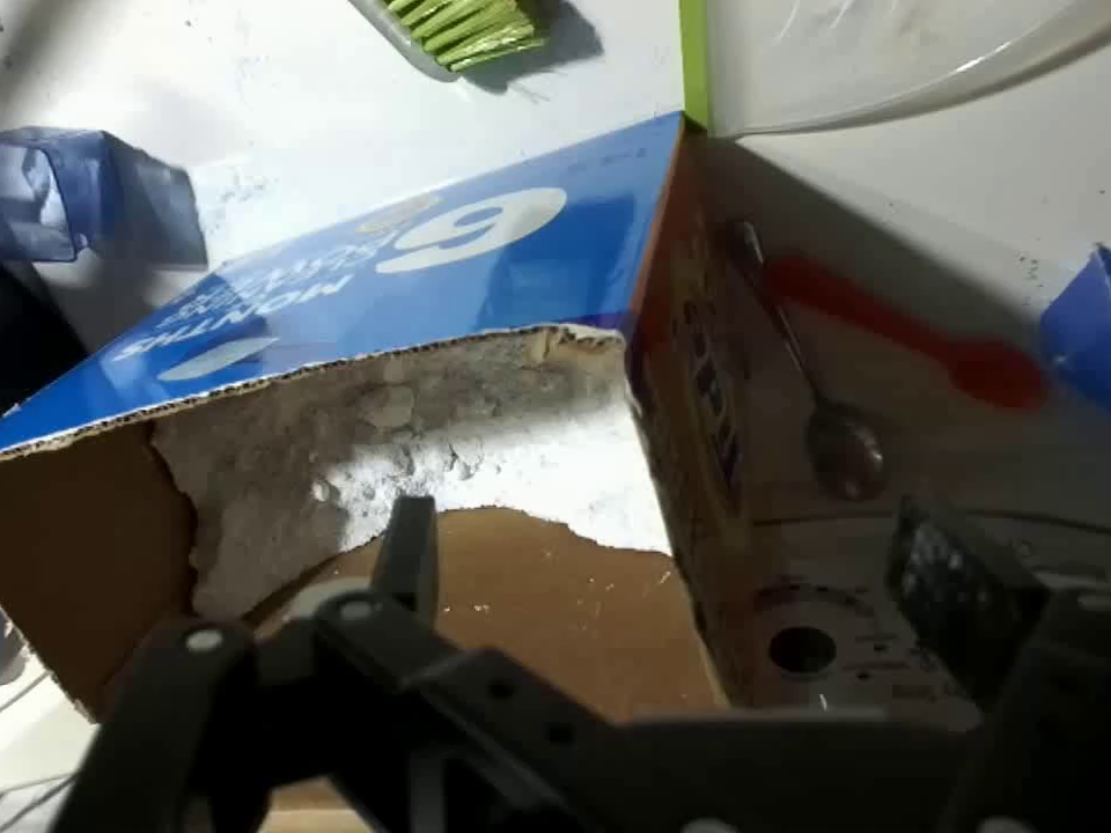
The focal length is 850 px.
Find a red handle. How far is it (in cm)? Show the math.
Pixel: (903, 330)
Opposite edges: (764, 272), (1043, 393)
Size in pixels = √((1043 − 764)² + (393 − 272)²) = 304 px
Real size ≈ 16.1 cm
Depth = focal length × real size / size in pixels = 850 × 16.1 / 304 = 45.0 cm
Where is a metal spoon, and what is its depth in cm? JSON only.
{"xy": [839, 444], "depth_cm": 48.4}
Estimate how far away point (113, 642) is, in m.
0.403
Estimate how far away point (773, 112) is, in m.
0.411
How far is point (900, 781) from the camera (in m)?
0.085
